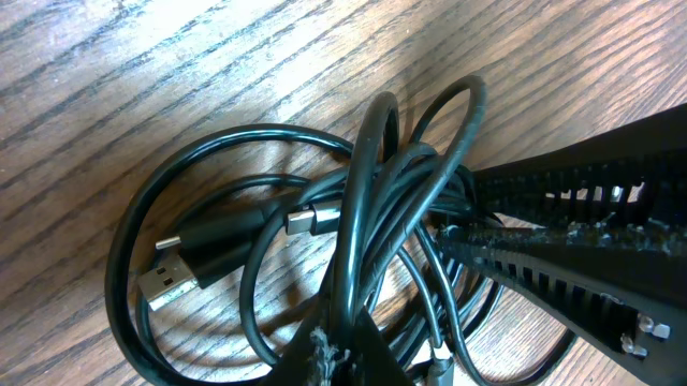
Question: Quick one: depth of the spot at column 664, row 79?
(A) 19.7 cm (B) 42.5 cm
Answer: A

Question: From this vantage point, how far off is the spot at column 139, row 311?
(A) 14.5 cm (B) 10.1 cm
Answer: B

Question: the depth at the spot at column 655, row 31?
(A) 9.2 cm (B) 4.6 cm (C) 18.5 cm
Answer: C

Question: Which is the far one, the spot at column 608, row 219 or the spot at column 597, row 278?
(A) the spot at column 608, row 219 (B) the spot at column 597, row 278
Answer: A

Question: What's the range from the camera to the spot at column 84, row 284?
(A) 15.8 cm (B) 9.7 cm
Answer: B

Question: What's the distance to the spot at column 37, row 276 from the camera position?
(A) 1.4 cm (B) 4.9 cm (C) 2.7 cm (D) 9.2 cm
Answer: D

